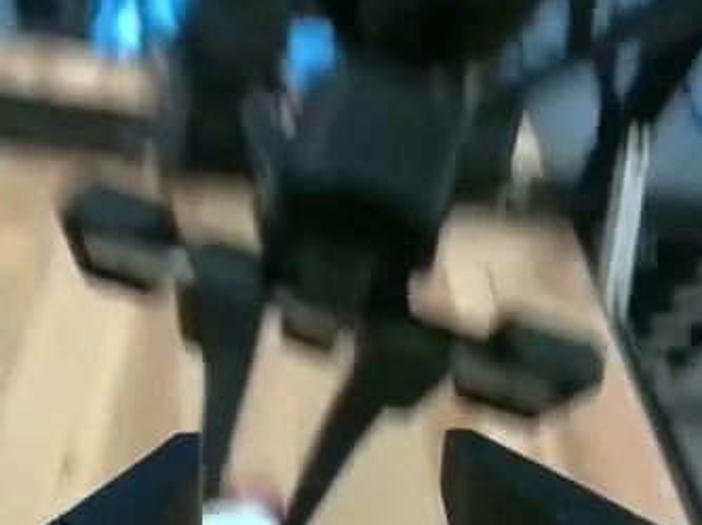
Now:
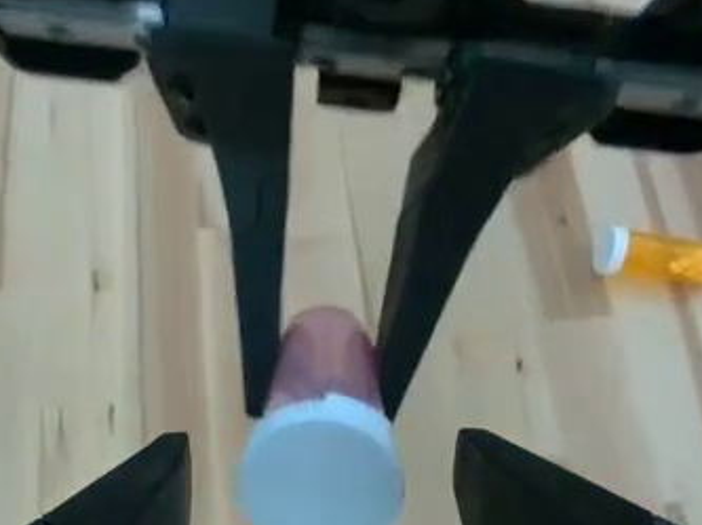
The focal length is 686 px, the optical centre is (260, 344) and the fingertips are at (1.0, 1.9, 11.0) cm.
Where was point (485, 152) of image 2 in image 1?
[384, 383]
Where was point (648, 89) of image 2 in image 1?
[485, 370]
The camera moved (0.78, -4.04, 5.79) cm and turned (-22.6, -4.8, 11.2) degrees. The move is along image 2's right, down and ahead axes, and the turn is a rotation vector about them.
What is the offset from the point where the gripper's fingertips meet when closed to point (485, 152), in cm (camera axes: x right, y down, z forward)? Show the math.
Same point in image 1: (384, 383)
Lens distortion: small
With the camera's turn undone = (384, 383) rotated by (22.6, 4.8, -11.2) degrees = (433, 69)
Disparity in y = 69 - 152 = -83 px
Pixels from centre = 69 - 344 = -275 px
Depth = (focal length · move down - pixels from centre · move ahead) / disparity = (686 · (-4.04) - (-275) · 5.79) / (-83) = (-2771.44 - (-1592.25)) / (-83) = -1179.19 / (-83) = 14.2 cm
Right of the camera = (x - centre x) · depth / focal length = (485 - 260) · 14.2 / 686 = 4.7 cm
Down from the camera = (y - centre y) · depth / focal length = (152 - 344) · 14.2 / 686 = -4.0 cm
Offset = (right, down, depth) - fingertips = (4.7, -4.0, 14.2) - (1.0, 1.9, 11.0) = (3.7, -5.9, 3.2) cm
Between the fingers? no
